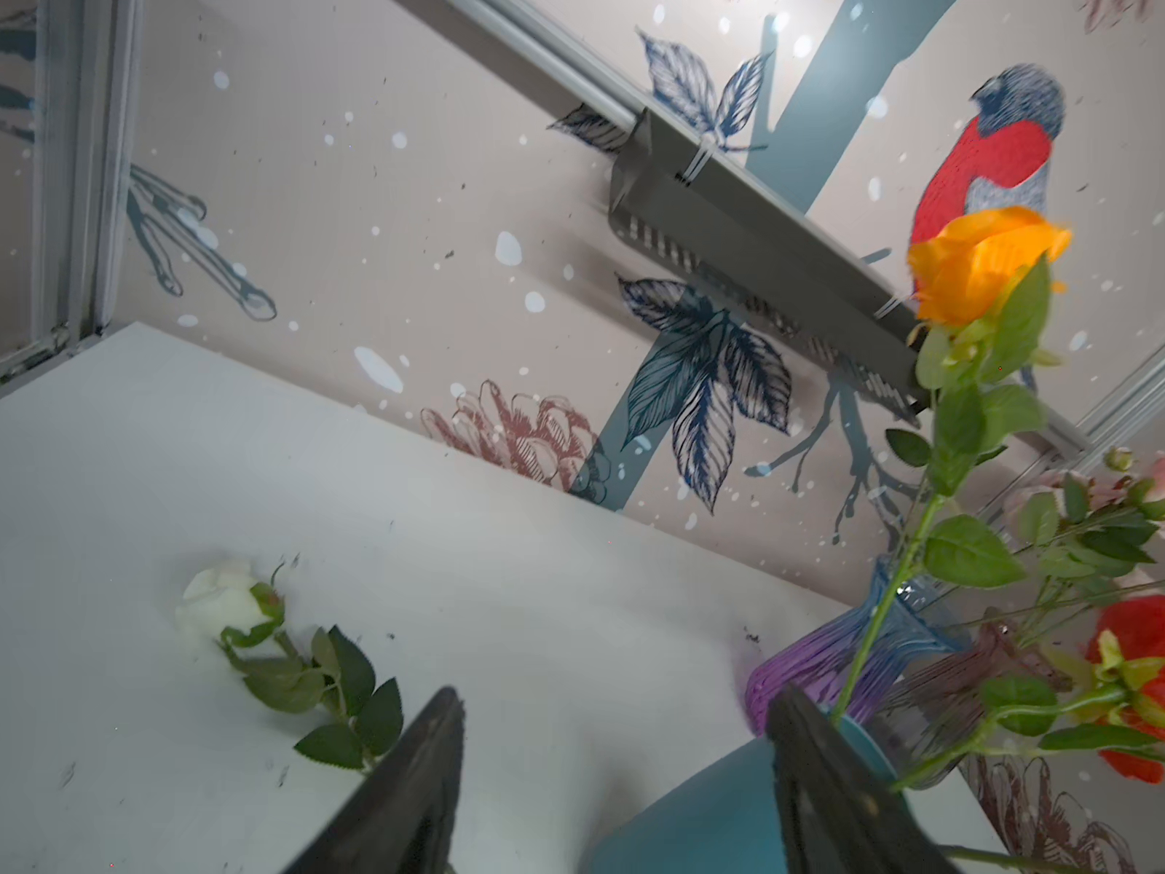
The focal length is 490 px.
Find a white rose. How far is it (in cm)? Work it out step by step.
Location: (221, 605)
Edge pixels: (175, 620), (252, 592)
Size in pixels = √((252 − 175)² + (620 − 592)²) = 82 px
Physical size ≈ 5.3 cm
Depth = focal length × physical size / size in pixels = 490 × 5.3 / 82 = 31.7 cm
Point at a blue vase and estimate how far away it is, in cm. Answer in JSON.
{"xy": [712, 829], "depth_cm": 26.5}
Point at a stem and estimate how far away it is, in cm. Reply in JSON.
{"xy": [935, 502], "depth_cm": 25.8}
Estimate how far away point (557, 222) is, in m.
0.53
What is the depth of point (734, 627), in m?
0.66
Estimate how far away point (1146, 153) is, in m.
0.56
